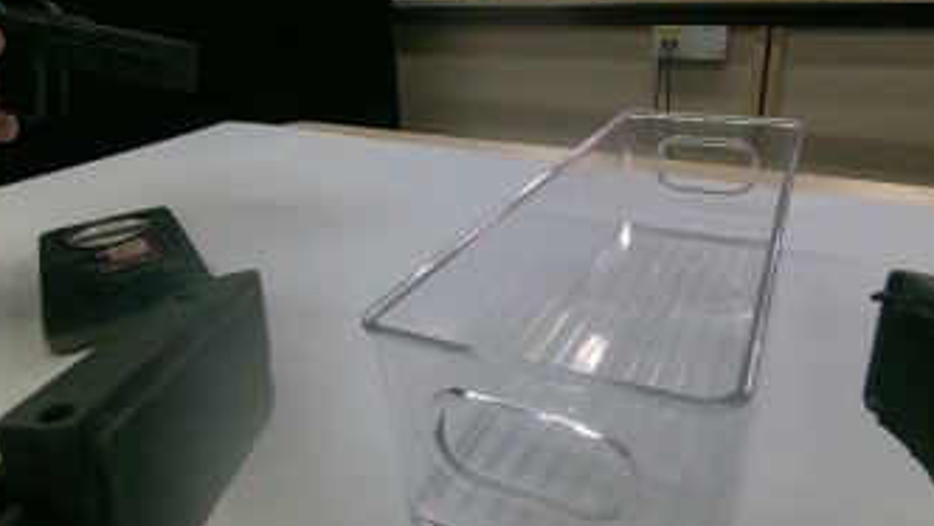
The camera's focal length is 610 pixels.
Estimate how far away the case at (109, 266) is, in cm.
35.0
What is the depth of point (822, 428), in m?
0.219
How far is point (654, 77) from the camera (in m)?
1.510
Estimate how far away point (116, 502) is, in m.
0.056
